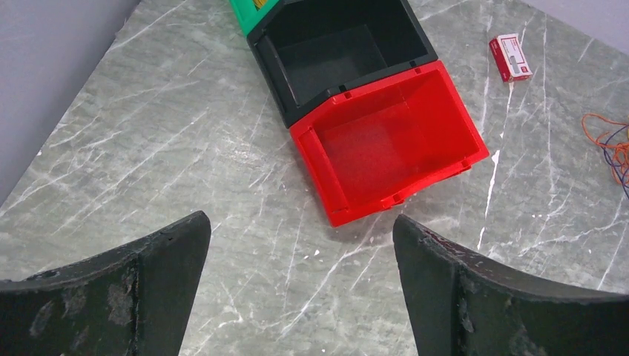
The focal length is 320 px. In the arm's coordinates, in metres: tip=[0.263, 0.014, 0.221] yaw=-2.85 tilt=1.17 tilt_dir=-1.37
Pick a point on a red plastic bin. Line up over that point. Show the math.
Red plastic bin: at (387, 139)
Spot straight below the gripper: (267, 246)
Offset right in the picture ≈ 0.144 m
Offset up in the picture ≈ 0.135 m
Picture right, in the arm's axes = (cos(yaw), sin(yaw)) = (cos(-2.85), sin(-2.85)) = (-0.958, -0.287)
Picture up, in the arm's axes = (-sin(yaw), cos(yaw)) = (0.287, -0.958)
Move = offset right · picture right + offset up · picture up = 0.144 · (-0.958, -0.287) + 0.135 · (0.287, -0.958) = (-0.099, -0.171) m
New position = tip + move = (0.263, 0.014) + (-0.099, -0.171) = (0.164, -0.157) m
Distance to move = √((-0.099)² + (-0.171)²) = 0.198 m
Lined up to begin with (within 0.02 m)? 0.198 ≥ 0.02, so no
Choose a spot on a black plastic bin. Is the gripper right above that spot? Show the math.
Black plastic bin: at (331, 44)
Spot straight below the gripper: (267, 246)
Offset right in the picture ≈ 0.071 m
Offset up in the picture ≈ 0.262 m
Picture right, in the arm's axes = (cos(yaw), sin(yaw)) = (cos(-2.85), sin(-2.85)) = (-0.958, -0.287)
Picture up, in the arm's axes = (-sin(yaw), cos(yaw)) = (0.287, -0.958)
Move = offset right · picture right + offset up · picture up = 0.071 · (-0.958, -0.287) + 0.262 · (0.287, -0.958) = (0.007, -0.271) m
New position = tip + move = (0.263, 0.014) + (0.007, -0.271) = (0.270, -0.257) m
Distance to move = √(0.007² + (-0.271)²) = 0.271 m
Lined up (within 0.02 m)? 0.271 ≥ 0.02, so no
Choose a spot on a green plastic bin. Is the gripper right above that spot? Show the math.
Green plastic bin: at (250, 15)
Spot straight below the gripper: (267, 246)
Offset right in the picture ≈ -0.035 m
Offset up in the picture ≈ 0.257 m
Picture right, in the arm's axes = (cos(yaw), sin(yaw)) = (cos(-2.85), sin(-2.85)) = (-0.958, -0.287)
Picture up, in the arm's axes = (-sin(yaw), cos(yaw)) = (0.287, -0.958)
Move = offset right · picture right + offset up · picture up = -0.035 · (-0.958, -0.287) + 0.257 · (0.287, -0.958) = (0.107, -0.236) m
New position = tip + move = (0.263, 0.014) + (0.107, -0.236) = (0.370, -0.222) m
Distance to move = √(0.107² + (-0.236)²) = 0.259 m
Lined up (within 0.02 m)? 0.259 ≥ 0.02, so no
